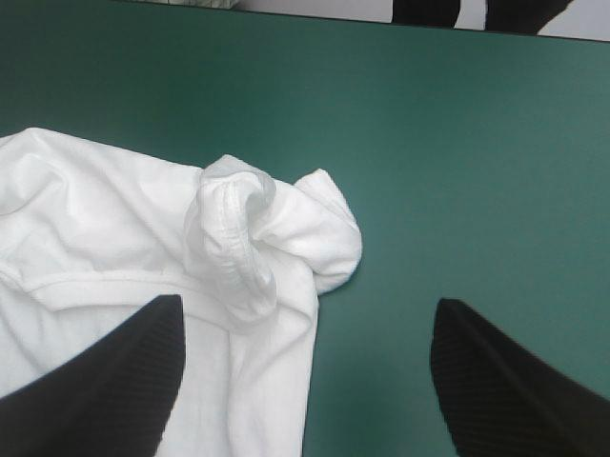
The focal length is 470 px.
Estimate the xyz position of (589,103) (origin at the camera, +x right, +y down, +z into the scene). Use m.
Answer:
(0.223, -0.081, 0.371)

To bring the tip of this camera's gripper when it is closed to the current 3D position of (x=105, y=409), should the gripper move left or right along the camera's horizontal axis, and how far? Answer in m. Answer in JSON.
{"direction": "left", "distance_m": 0.034}

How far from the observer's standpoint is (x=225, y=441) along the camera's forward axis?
1.037 feet

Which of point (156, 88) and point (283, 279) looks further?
point (156, 88)

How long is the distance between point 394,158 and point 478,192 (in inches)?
2.72

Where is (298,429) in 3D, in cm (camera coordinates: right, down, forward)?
(-0.3, 14.5, 30.7)

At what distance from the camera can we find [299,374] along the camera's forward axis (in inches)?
12.54

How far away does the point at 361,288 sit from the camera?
1.131 ft

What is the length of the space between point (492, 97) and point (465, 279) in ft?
0.498

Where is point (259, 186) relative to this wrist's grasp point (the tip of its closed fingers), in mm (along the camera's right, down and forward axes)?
(-28, -45, 166)

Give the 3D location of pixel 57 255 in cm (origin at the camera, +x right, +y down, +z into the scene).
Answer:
(-18.7, 3.8, 36.1)

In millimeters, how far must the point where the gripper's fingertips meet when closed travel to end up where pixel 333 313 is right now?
224

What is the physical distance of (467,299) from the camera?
1.099 ft

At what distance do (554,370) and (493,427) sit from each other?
0.050ft

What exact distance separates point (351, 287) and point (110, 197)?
0.656ft

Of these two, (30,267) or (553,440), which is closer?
(553,440)

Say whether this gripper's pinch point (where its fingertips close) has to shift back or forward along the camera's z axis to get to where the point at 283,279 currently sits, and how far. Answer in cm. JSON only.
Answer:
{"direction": "forward", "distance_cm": 20.2}

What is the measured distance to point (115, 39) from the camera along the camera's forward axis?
0.446m

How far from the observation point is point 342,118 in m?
0.393

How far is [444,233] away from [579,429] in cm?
29.2

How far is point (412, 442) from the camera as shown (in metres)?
0.310

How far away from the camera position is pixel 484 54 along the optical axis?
0.397 m

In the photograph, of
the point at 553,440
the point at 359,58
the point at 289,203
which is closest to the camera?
the point at 553,440

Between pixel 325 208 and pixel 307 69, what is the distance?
142 mm

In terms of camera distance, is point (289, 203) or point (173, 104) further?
point (173, 104)

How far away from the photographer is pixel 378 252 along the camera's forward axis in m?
0.352

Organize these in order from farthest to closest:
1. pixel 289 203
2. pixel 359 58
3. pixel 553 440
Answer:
1. pixel 359 58
2. pixel 289 203
3. pixel 553 440
